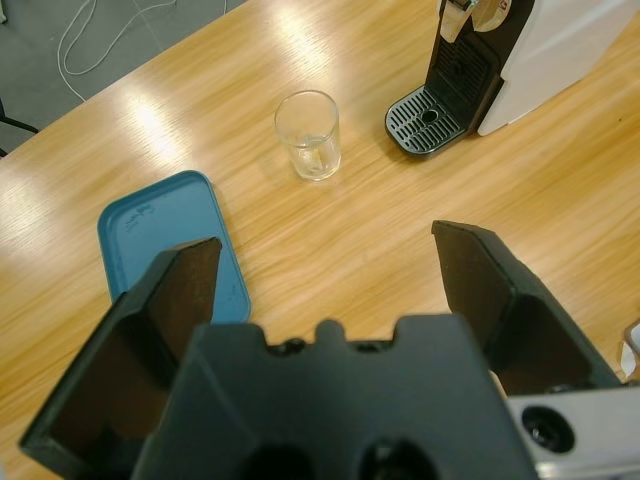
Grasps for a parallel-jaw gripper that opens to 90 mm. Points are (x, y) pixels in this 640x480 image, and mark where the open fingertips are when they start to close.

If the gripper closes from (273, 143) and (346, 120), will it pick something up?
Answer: Yes

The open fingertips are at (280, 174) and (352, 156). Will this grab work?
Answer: No

